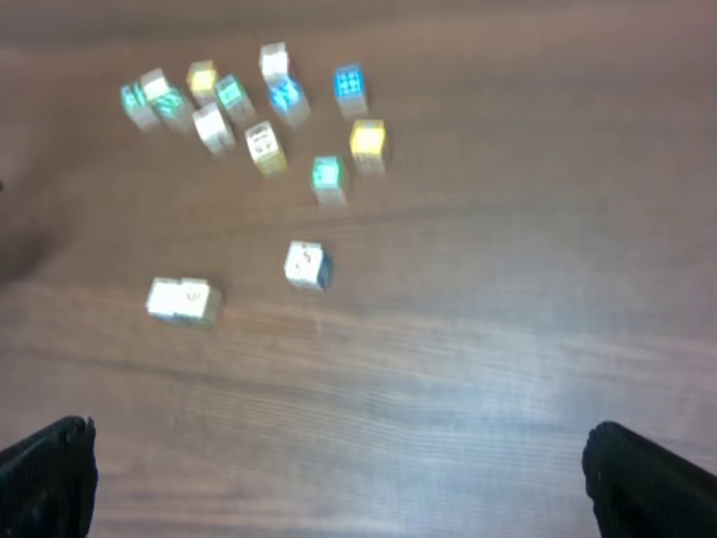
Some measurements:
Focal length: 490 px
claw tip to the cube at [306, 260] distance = 35 cm
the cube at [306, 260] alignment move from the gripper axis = left: 5 cm and down: 11 cm
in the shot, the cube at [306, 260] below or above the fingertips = above
